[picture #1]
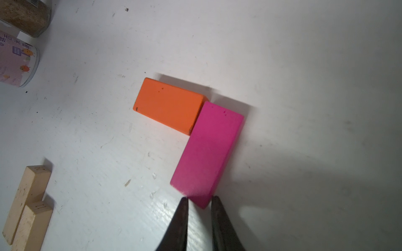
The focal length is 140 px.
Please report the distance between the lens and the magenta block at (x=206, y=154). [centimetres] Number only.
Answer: 9.2
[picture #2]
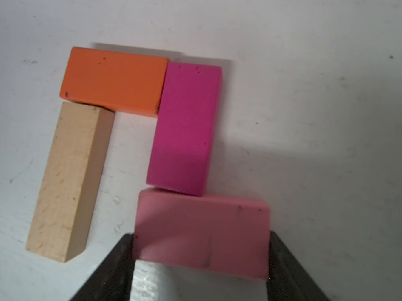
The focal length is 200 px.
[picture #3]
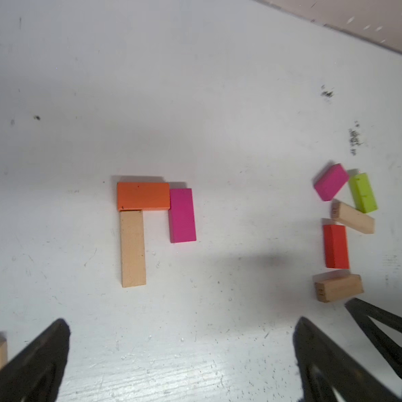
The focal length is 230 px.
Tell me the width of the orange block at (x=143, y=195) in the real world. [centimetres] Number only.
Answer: 3.0
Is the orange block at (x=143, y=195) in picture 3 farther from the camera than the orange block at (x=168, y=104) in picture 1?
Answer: Yes
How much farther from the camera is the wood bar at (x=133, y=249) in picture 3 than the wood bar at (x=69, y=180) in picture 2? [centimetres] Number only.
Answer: 14.1
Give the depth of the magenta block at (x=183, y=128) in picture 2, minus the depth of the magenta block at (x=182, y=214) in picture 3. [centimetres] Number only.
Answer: -17.2
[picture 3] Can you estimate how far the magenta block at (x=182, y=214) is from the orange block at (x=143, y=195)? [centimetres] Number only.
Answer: 5.0
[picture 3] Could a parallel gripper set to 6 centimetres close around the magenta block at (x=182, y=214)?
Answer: Yes
